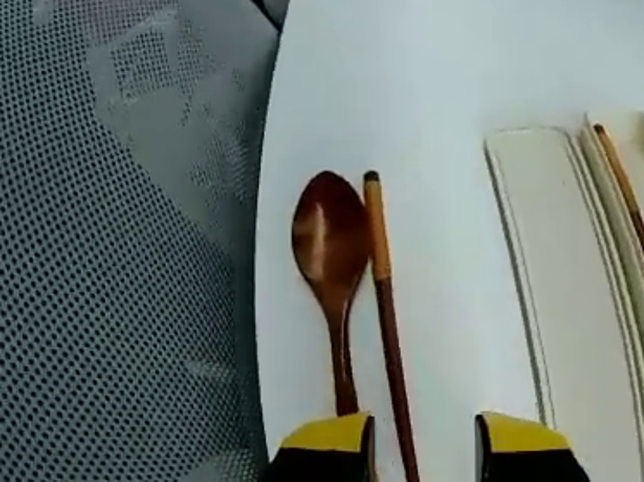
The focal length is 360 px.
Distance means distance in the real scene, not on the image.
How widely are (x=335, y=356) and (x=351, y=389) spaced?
17 mm

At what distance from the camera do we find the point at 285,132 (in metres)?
0.23

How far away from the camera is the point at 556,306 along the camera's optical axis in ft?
0.48

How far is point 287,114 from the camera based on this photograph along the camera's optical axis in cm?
24.0

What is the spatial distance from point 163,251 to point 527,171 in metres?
0.20

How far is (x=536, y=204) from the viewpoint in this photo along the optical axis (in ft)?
0.55

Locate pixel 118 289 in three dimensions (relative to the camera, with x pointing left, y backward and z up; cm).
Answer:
(9.8, -15.3, -2.1)

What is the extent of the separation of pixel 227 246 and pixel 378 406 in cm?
12.9

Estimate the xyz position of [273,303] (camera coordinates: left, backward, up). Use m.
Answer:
(0.026, -0.187, -0.032)

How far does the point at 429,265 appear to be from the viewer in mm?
173

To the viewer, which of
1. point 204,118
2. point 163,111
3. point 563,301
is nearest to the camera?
point 563,301

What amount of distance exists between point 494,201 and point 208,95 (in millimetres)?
193

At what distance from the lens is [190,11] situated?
0.685 feet

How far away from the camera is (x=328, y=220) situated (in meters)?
0.18

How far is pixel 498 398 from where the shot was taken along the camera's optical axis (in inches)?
5.47

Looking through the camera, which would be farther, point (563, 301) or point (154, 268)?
point (154, 268)

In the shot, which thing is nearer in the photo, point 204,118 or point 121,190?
point 121,190

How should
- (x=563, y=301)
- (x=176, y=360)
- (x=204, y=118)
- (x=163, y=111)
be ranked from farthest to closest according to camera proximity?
(x=204, y=118), (x=163, y=111), (x=176, y=360), (x=563, y=301)

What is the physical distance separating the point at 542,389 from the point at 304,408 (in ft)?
0.37

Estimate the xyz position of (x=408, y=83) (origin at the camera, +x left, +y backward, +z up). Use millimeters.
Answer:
(-53, -225, 106)

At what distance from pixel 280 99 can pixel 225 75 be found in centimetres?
4.6

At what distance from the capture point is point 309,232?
18.0 centimetres

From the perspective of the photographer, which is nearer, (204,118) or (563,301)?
(563,301)
